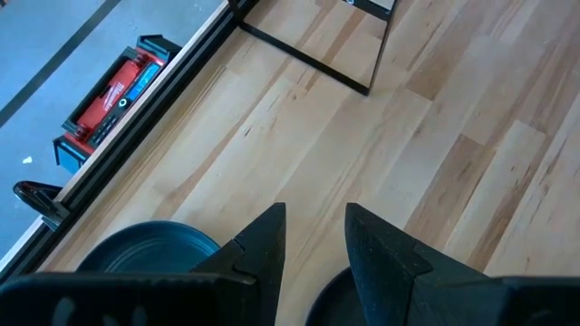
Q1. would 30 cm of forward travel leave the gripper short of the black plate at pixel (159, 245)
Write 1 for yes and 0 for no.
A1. 0

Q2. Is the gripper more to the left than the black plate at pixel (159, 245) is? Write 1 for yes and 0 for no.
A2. 0

